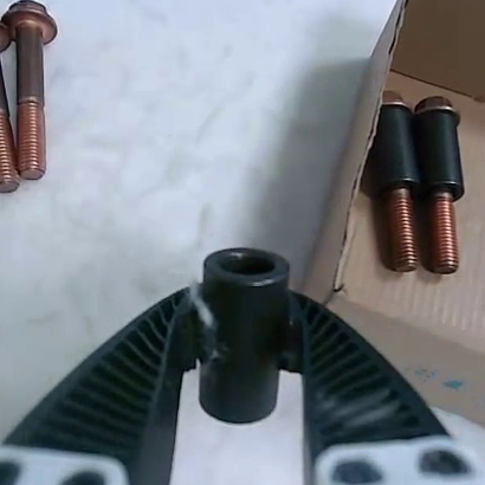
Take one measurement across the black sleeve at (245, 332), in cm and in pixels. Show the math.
Actual size ≈ 4.1 cm
Opposite edges: (245, 249), (245, 422)
Apparent size = 422 − 249 = 173 px
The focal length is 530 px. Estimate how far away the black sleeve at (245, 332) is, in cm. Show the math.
Depth = focal length × actual size ÷ apparent size = 530 × 4.1 ÷ 173 = 12.6 cm
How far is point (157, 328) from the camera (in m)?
0.12
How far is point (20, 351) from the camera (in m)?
0.17
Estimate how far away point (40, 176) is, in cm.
19.4
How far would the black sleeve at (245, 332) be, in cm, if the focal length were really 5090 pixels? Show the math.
Depth = focal length × actual size ÷ apparent size = 5090 × 4.1 ÷ 173 = 120.6 cm
